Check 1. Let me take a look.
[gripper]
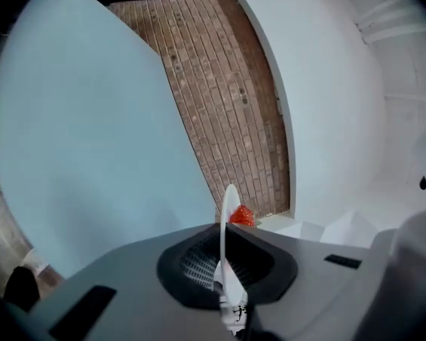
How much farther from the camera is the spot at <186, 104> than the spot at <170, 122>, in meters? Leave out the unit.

0.131

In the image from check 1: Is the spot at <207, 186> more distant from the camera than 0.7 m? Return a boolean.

true

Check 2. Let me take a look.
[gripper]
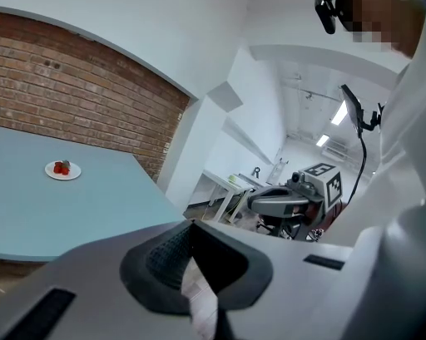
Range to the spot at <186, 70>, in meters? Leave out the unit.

0.778

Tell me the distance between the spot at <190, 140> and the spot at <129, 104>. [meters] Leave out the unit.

0.575

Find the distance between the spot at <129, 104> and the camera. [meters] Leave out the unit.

0.698

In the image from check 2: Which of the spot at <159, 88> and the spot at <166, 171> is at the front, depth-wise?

spot at <159, 88>

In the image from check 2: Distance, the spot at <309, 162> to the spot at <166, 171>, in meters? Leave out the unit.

5.630

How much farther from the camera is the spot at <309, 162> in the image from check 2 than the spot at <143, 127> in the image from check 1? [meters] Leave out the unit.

4.325

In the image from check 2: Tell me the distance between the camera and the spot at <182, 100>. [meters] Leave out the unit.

1.024

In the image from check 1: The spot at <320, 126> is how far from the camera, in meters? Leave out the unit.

0.541

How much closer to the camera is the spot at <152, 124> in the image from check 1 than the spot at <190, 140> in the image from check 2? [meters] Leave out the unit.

0.688

